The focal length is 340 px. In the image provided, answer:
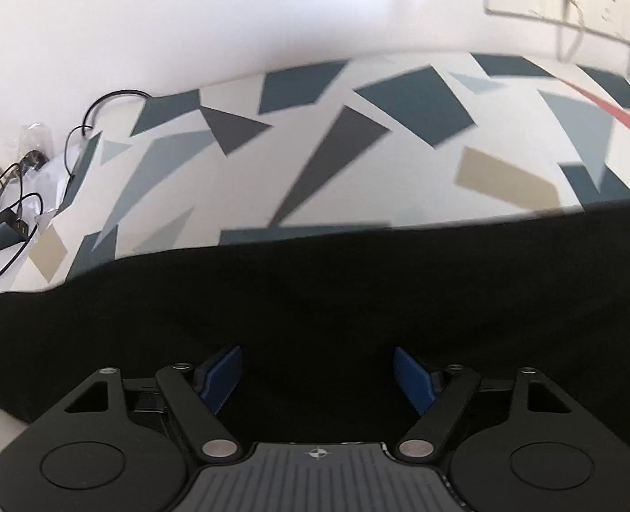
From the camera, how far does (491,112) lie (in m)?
0.262

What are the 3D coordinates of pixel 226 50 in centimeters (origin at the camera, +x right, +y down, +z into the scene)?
(-11.2, -26.4, 36.5)

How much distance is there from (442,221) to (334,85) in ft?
0.688

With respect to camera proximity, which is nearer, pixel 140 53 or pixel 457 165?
pixel 457 165

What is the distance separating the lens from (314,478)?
50 millimetres

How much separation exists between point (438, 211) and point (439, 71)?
0.217 metres

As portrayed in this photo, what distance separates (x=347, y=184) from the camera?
236 mm

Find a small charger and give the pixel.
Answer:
(4, 230)

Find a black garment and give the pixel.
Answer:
(315, 298)

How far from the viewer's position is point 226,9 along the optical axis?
1.045 ft

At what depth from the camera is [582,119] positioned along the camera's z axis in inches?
9.54

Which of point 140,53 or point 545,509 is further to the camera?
point 140,53

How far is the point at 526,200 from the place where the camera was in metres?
0.200

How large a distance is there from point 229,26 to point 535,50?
0.403 meters

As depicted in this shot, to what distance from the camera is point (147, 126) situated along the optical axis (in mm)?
372

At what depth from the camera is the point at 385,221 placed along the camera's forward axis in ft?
0.691

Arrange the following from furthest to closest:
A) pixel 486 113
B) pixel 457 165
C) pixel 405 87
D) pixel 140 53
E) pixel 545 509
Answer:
1. pixel 140 53
2. pixel 405 87
3. pixel 486 113
4. pixel 457 165
5. pixel 545 509

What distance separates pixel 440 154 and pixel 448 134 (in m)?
0.030

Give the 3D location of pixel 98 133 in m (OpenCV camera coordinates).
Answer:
(-0.309, -0.180, 0.390)
